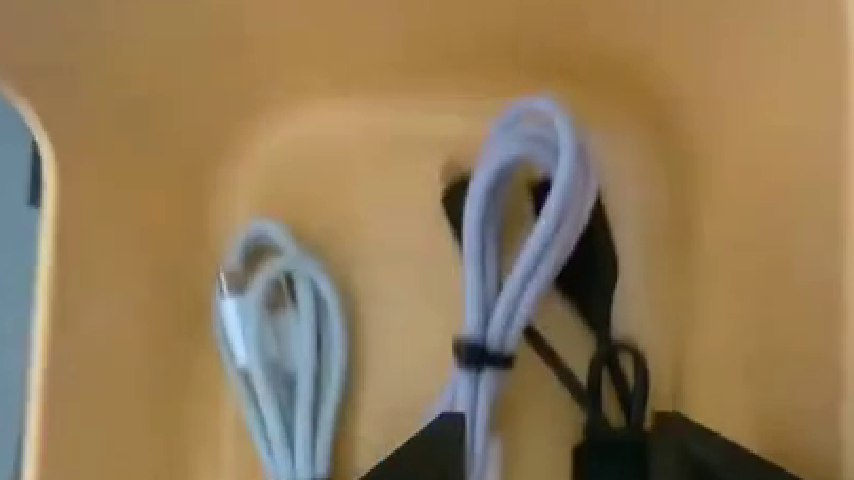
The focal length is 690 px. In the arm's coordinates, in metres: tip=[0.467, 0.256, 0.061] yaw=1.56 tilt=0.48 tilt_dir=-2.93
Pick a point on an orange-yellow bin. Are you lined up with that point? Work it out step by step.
Orange-yellow bin: pixel (239, 85)
Where the gripper would land: (563, 424)
Gap right in the picture ≈ -0.074 m
Gap up in the picture ≈ 0.081 m
Picture right, in the arm's axes = (cos(yaw), sin(yaw)) = (cos(1.56), sin(1.56)) = (0.011, 1.000)
Picture up, in the arm's axes = (-sin(yaw), cos(yaw)) = (-1.000, 0.011)
Move = gap right × picture right + gap up × picture up = -0.074 × (0.011, 1.000) + 0.081 × (-1.000, 0.011) = (-0.082, -0.073) m
New position = tip + move = (0.467, 0.256) + (-0.082, -0.073) = (0.385, 0.183) m
Distance to move = √((-0.082)² + (-0.073)²) = 0.110 m
Lined up (within 0.02 m)? 0.110 ≥ 0.02, so no
